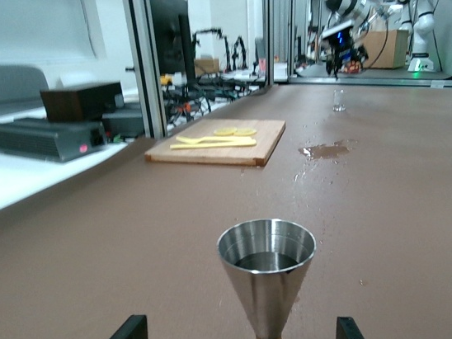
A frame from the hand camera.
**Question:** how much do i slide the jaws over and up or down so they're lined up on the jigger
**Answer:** 1.2 cm to the right and 3.2 cm up to line up with the jigger.

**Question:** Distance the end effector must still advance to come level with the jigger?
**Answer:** Close to 1.4 cm.

